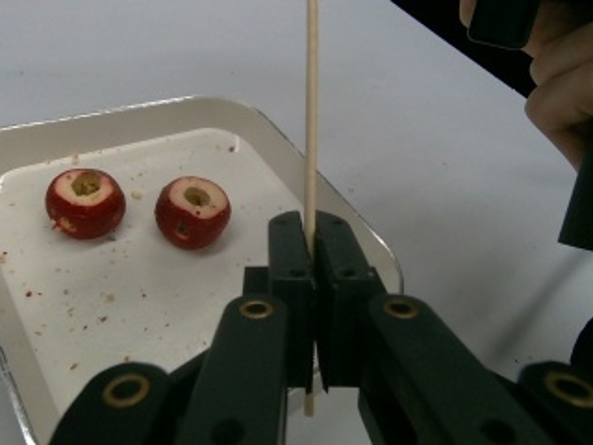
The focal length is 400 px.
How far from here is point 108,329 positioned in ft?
0.451

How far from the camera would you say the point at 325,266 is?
8.1 centimetres

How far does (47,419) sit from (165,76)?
20.4cm

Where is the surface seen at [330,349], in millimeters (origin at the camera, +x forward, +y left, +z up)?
(76, -6, -24)

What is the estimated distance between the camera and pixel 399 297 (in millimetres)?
72

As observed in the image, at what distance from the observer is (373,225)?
0.225 m

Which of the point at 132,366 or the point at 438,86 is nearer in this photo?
the point at 132,366

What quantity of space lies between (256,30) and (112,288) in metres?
0.263

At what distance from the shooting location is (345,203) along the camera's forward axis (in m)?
0.198

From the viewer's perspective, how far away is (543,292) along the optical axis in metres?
0.235

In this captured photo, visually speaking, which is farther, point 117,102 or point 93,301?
point 117,102

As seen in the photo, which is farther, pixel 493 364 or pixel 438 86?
pixel 438 86

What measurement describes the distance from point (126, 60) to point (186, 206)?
0.147m

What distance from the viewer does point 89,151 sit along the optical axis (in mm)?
186

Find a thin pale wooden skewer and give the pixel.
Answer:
(312, 112)

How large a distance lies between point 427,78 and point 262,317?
1.194 ft

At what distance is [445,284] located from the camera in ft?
0.698

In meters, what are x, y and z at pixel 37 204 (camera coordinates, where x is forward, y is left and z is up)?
(0.158, 0.108, 0.007)
